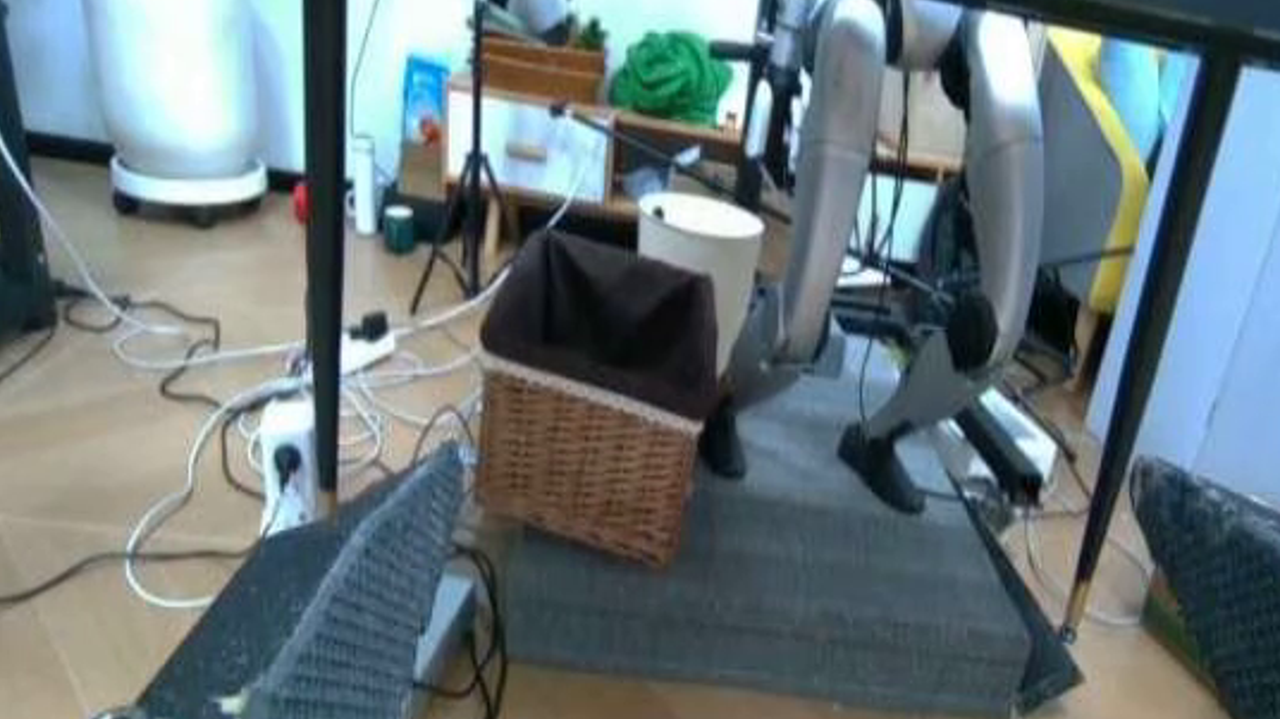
distance from camera to the wicker basket @ [588, 464]? Answer in a sentence.
=> From the lens, the wicker basket @ [588, 464] is about 1071 millimeters away.
Can you estimate how long the wicker basket @ [588, 464] is? Answer in a sentence.
=> At full length, the wicker basket @ [588, 464] measures close to 285 millimeters.
